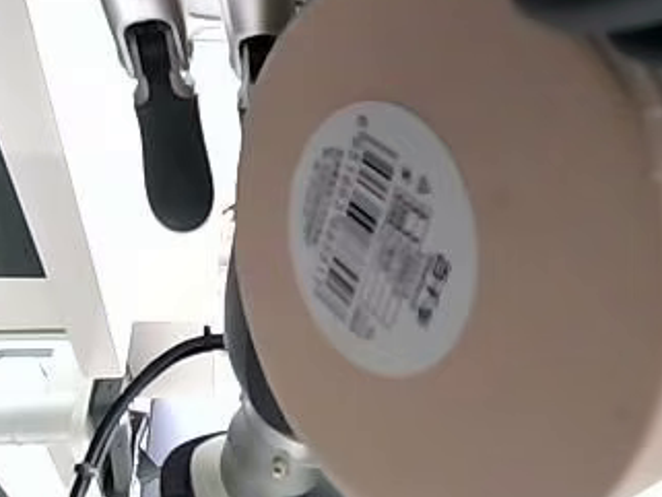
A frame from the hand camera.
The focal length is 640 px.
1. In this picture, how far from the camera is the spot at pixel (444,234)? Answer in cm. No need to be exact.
8 centimetres
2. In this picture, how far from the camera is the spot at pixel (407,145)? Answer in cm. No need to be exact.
8 centimetres
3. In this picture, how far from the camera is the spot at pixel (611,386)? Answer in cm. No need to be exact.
8 centimetres
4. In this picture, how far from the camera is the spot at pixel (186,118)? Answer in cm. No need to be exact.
15 centimetres
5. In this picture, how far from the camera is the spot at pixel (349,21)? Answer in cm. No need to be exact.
9 centimetres
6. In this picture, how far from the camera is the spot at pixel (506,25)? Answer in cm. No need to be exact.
7 centimetres
